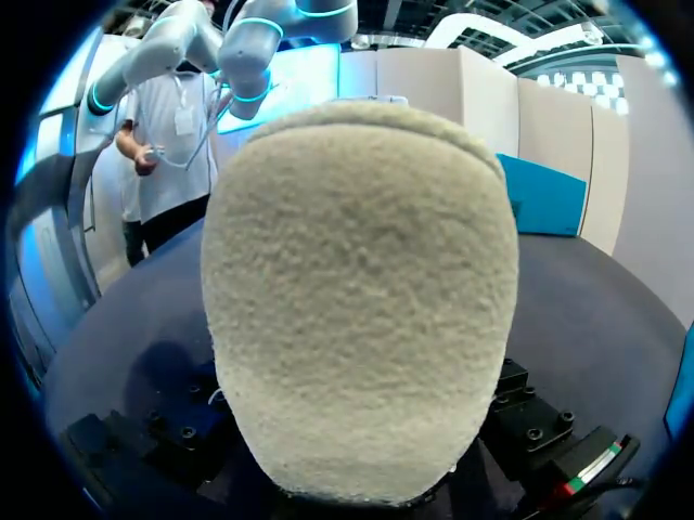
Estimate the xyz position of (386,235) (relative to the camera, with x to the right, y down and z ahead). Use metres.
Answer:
(0.004, -0.006, 0.041)

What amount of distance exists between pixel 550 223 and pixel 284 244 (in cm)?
52.2

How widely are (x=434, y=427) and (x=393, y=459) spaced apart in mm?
13

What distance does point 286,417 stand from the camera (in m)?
0.04

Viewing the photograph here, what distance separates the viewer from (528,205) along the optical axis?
1.095ft

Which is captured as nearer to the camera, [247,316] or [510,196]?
[247,316]

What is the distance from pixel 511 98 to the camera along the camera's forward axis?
1288 millimetres

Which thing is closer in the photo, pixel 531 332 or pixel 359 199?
pixel 359 199

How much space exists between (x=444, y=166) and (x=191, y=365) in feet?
0.60

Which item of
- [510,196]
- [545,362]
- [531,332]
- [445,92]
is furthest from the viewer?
[445,92]

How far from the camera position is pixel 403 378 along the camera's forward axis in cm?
4.4

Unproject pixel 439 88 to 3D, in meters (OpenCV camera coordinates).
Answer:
(0.583, -1.343, 1.257)

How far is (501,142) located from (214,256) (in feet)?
7.08

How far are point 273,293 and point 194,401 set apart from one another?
5.7 centimetres

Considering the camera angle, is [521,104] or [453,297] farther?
[521,104]

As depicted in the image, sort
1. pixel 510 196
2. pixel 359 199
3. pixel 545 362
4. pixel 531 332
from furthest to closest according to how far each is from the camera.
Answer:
pixel 510 196 > pixel 531 332 > pixel 545 362 > pixel 359 199

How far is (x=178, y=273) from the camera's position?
233mm

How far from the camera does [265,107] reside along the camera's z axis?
1.33m

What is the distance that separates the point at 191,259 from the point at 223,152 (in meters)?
1.99

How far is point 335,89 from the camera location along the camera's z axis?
1288 millimetres

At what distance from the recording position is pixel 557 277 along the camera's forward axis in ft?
0.72

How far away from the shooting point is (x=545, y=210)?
34.0cm

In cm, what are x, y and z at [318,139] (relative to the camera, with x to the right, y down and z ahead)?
(-0.9, -2.5, 4.0)
